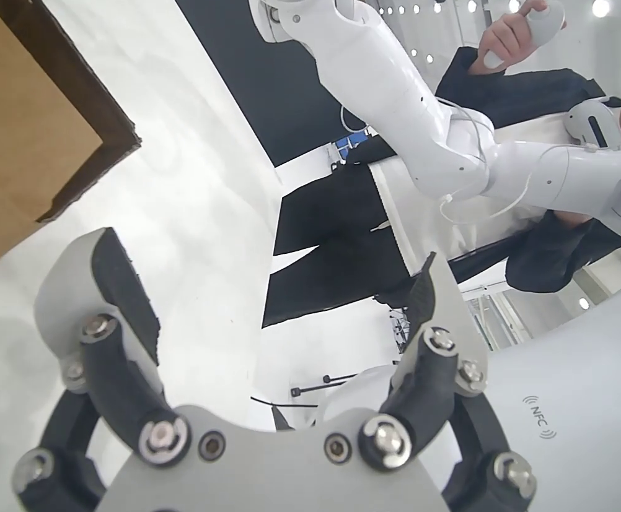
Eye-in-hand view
**Between the spot at pixel <124, 423> and the spot at pixel <408, 245>, how far is it?
(1) 66cm
(2) 235cm
(3) 100cm
(4) 154cm**
(1) 66cm

**The spot at pixel <227, 208> is how far from the spot at pixel <251, 377>?
(1) 11cm
(2) 6cm
(3) 3cm
(4) 21cm**
(4) 21cm

**Tell me which of the spot at pixel <408, 245> and the spot at pixel <141, 501> sits nearer to the lens.
(1) the spot at pixel <141, 501>
(2) the spot at pixel <408, 245>**
(1) the spot at pixel <141, 501>

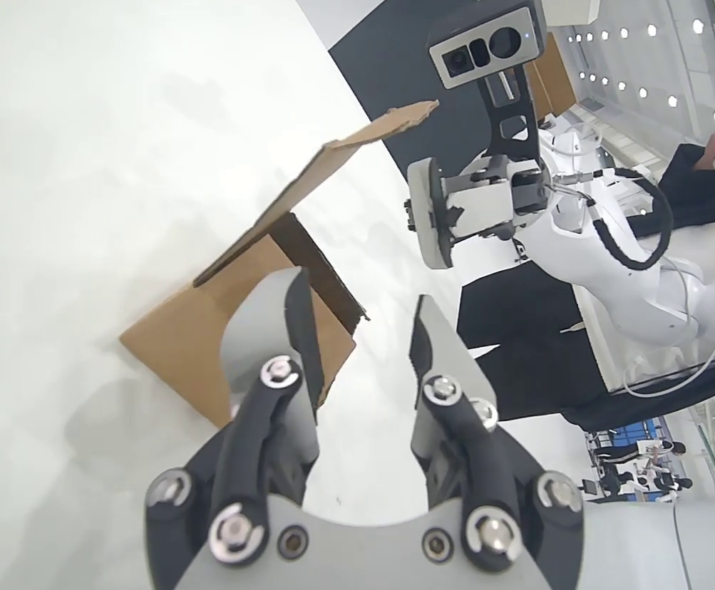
**Between the carton located at <182, 335> and the spot at pixel <63, 571>, how far is it?
(1) 11cm
(2) 6cm
(3) 2cm
(4) 3cm**
(1) 11cm

**The spot at pixel <190, 204> is how far from the spot at pixel <668, 507>?
(1) 54cm
(2) 25cm**
(1) 54cm

**Tell me which of the spot at pixel <134, 209> and the carton located at <182, 335> sits nearer to the lens.
(1) the carton located at <182, 335>
(2) the spot at pixel <134, 209>**
(1) the carton located at <182, 335>

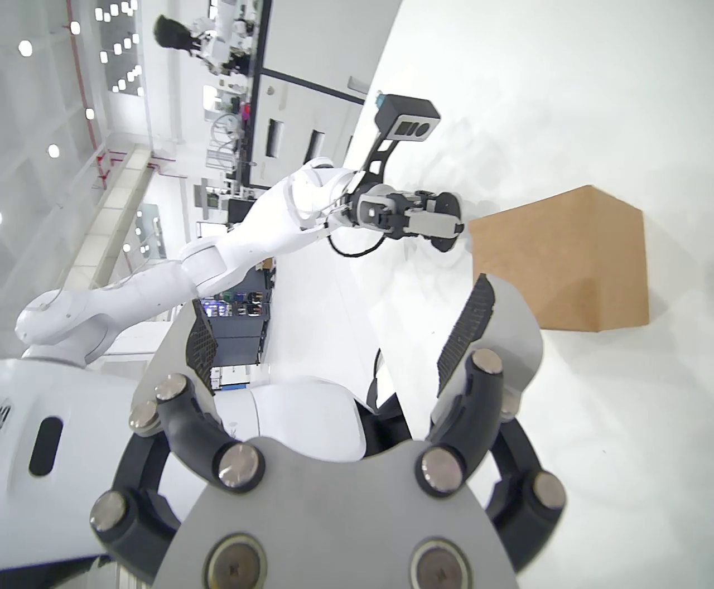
**Between the carton located at <564, 261> and the spot at pixel <379, 155>, how far is it?
(1) 26cm
(2) 40cm**
(1) 26cm

**The spot at pixel <450, 49> is how far from the spot at pixel <457, 148>?
(1) 25cm
(2) 14cm**
(2) 14cm

**Tell me which of the spot at pixel <105, 202> and the carton located at <564, 261> sits nearer to the lens.
(1) the spot at pixel <105, 202>
(2) the carton located at <564, 261>**
(2) the carton located at <564, 261>

